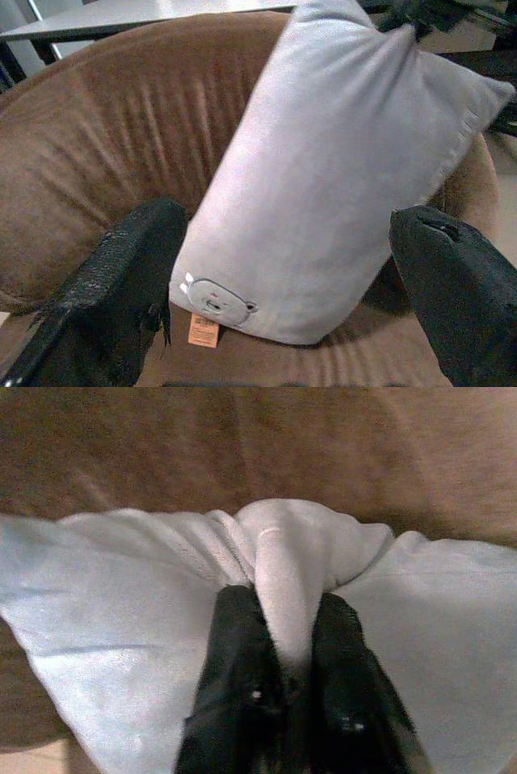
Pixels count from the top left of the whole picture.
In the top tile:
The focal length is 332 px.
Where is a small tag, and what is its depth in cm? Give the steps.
Pixel: (203, 330)
Opposite edges: (188, 327), (218, 334)
Size in pixels = √((218 − 188)² + (334 − 327)²) = 31 px
True size ≈ 4.5 cm
Distance from the camera = focal length × true size ÷ size in pixels = 332 × 4.5 ÷ 31 = 48.2 cm
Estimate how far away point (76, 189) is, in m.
0.579
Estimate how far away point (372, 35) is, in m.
0.319
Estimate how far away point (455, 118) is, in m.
0.337
